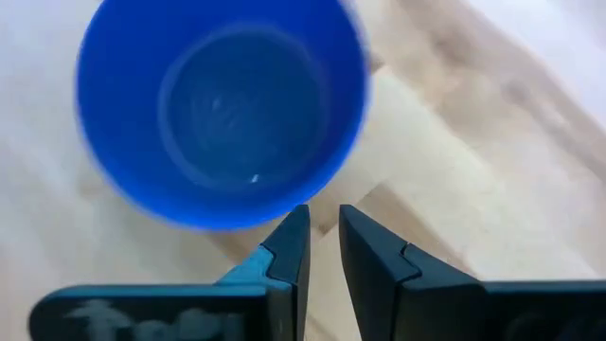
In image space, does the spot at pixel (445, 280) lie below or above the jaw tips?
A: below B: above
A
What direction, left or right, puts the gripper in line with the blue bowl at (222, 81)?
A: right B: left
B
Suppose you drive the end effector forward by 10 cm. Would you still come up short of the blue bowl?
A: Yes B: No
B
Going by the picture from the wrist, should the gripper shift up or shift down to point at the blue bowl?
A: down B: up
B
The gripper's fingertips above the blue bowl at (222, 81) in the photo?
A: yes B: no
B
